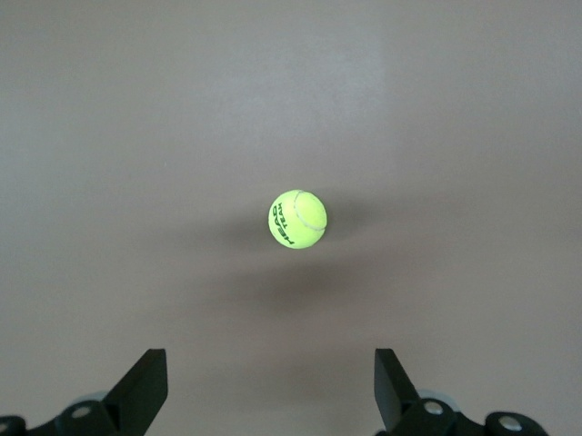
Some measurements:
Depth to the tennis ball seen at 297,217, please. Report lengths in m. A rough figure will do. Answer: It's roughly 0.38 m from the lens.
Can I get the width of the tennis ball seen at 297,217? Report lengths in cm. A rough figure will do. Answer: I'd say 6 cm.
